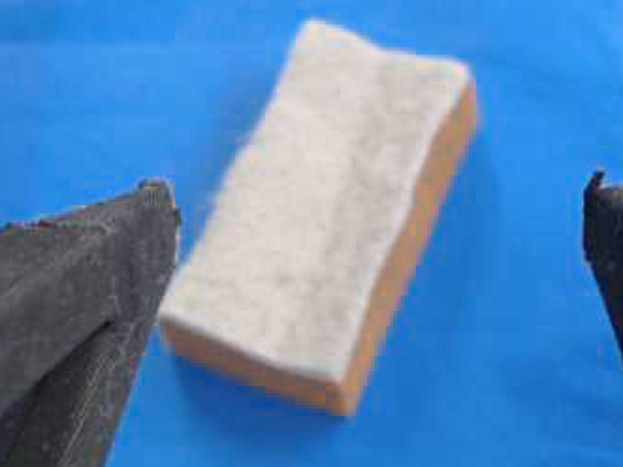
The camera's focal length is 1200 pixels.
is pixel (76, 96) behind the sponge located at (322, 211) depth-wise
yes
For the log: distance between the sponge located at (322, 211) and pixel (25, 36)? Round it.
About 5 inches apart.
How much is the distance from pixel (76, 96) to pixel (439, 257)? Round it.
approx 5 inches
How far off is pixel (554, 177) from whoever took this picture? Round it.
Roughly 14 inches.
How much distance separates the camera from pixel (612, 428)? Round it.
About 13 inches.
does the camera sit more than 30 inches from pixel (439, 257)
no
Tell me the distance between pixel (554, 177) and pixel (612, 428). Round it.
I'd say 3 inches.
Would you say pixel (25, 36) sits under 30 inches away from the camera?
yes
